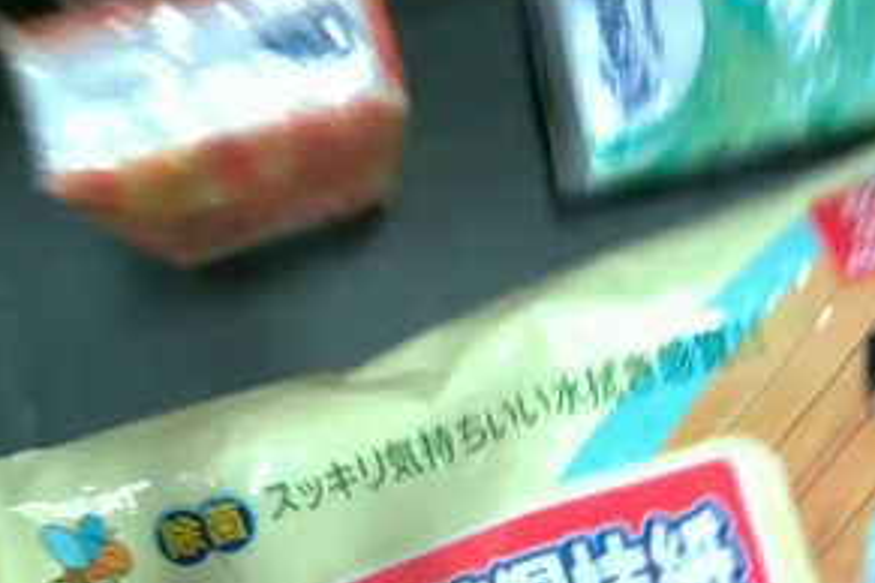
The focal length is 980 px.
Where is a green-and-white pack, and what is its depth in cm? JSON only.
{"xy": [744, 22], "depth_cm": 18.4}
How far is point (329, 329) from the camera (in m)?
0.21
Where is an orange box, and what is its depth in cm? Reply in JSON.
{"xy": [211, 94], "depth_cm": 13.9}
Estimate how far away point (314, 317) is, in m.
0.21
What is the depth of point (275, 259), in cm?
21.2
